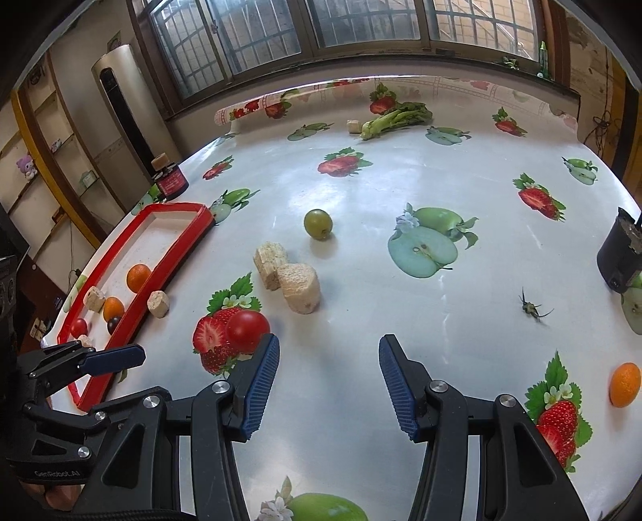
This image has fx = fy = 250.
### Quick one: depth of the spot at x=433, y=360?
around 14.2cm

### Find the depth of the spot at x=504, y=383.
around 11.7cm

### Checking: how far is the spot at x=482, y=302 from my camera right now?
around 15.6cm

### how far the spot at x=150, y=385 from the spot at x=364, y=130
around 43.9cm

### Check which of the spot at x=150, y=385 and the spot at x=252, y=114 is farther from the camera.
the spot at x=252, y=114

### quick check: the spot at x=226, y=361 or the spot at x=364, y=130 closer to cam?
the spot at x=226, y=361

